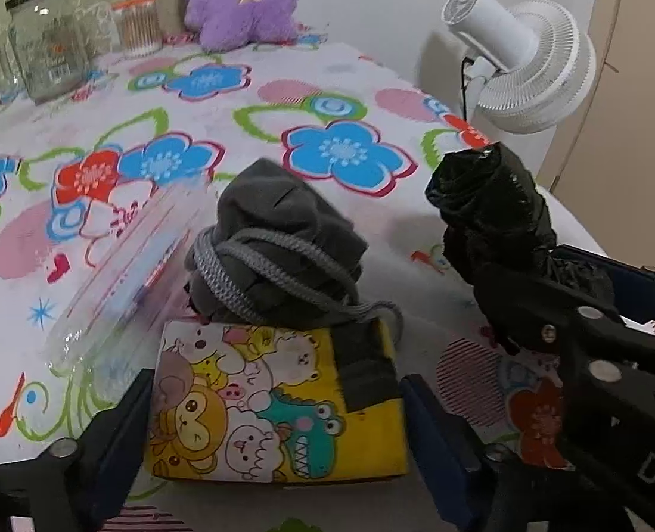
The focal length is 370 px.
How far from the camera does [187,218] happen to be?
146mm

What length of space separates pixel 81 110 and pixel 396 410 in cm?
35.2

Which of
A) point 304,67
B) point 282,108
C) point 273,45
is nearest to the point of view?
point 282,108

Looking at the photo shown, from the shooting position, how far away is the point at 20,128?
0.252 m

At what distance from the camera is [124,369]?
0.394ft

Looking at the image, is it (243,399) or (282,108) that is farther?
(282,108)

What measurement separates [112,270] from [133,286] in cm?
1.3

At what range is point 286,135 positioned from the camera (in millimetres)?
228

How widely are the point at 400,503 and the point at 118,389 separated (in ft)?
0.355

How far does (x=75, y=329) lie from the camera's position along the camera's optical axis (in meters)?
0.114

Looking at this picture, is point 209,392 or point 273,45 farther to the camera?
point 273,45

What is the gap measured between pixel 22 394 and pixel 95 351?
0.142 ft

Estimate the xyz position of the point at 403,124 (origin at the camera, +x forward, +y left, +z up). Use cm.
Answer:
(25.0, -5.7, 10.2)

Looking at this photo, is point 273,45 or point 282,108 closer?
point 282,108

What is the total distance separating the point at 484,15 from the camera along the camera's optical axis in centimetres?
43.3

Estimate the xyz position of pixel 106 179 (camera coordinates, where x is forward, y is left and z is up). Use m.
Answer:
(0.193, 0.134, 0.055)

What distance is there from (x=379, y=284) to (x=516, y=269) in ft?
0.203

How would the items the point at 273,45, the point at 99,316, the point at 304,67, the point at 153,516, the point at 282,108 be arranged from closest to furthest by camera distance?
the point at 153,516, the point at 99,316, the point at 282,108, the point at 304,67, the point at 273,45

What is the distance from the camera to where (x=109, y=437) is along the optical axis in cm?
6.9

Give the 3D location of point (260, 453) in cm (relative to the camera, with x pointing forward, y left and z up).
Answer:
(8.7, 1.7, -5.0)

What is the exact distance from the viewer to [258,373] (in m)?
0.102

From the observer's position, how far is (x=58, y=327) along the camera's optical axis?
114 mm

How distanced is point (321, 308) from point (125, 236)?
0.294ft
